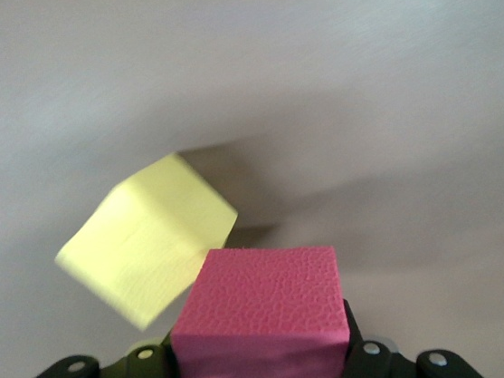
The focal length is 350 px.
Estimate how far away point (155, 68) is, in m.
0.207
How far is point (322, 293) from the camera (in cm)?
13.6
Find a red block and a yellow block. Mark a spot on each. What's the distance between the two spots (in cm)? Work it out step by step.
Red block: pixel (260, 333), depth ≈ 11.7 cm
Yellow block: pixel (139, 251), depth ≈ 18.0 cm
Gap in the image plane ≈ 6.9 cm
Depth gap = 18.0 − 11.7 = 6.3 cm
Straight-line distance = √(gap in the image plane² + depth gap²) = √(6.9² + 6.3²) = 9.3 cm
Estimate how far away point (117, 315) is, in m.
0.264
